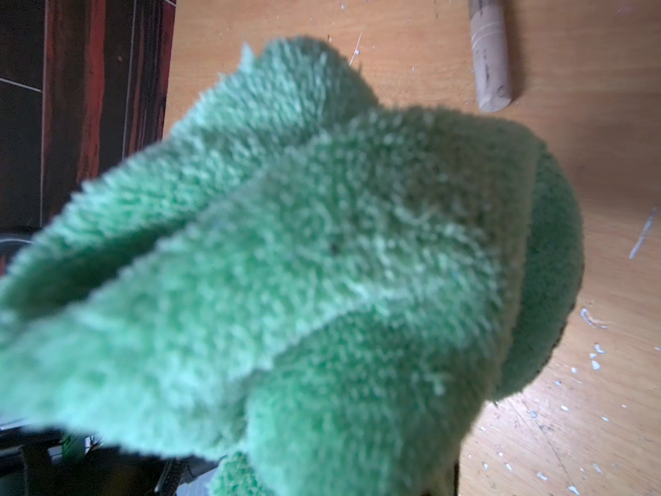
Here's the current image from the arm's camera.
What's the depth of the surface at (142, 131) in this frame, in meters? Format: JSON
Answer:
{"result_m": 0.633}
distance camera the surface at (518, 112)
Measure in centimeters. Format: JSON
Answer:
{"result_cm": 20.2}
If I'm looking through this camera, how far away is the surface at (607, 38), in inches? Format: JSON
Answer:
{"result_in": 6.6}
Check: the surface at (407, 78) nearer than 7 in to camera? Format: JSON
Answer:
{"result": false}
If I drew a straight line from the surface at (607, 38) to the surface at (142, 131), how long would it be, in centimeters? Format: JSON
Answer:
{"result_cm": 75.6}
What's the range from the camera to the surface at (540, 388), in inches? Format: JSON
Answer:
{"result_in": 7.7}
